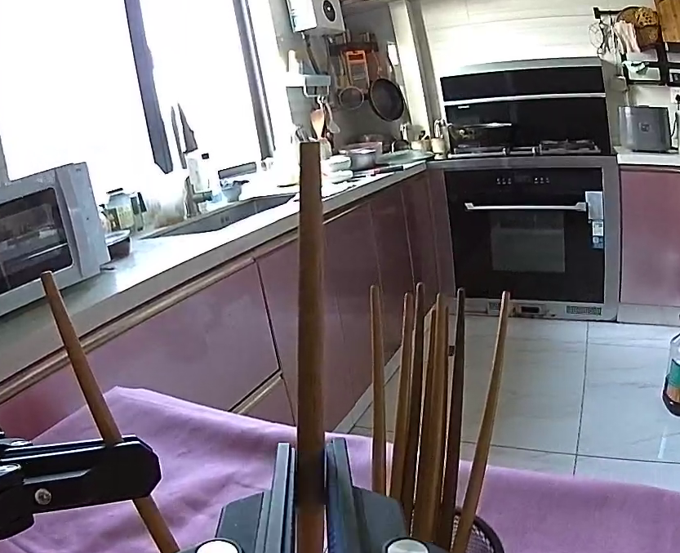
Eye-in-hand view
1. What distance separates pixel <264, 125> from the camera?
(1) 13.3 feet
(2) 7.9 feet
2
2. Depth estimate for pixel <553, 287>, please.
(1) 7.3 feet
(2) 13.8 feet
1
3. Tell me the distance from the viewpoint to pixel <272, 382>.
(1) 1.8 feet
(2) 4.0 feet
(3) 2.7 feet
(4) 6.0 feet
2
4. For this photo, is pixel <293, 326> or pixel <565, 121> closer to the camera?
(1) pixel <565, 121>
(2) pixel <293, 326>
2
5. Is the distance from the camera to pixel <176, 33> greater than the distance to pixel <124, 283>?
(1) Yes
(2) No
1
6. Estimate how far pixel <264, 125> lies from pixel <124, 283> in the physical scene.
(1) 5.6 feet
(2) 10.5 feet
1
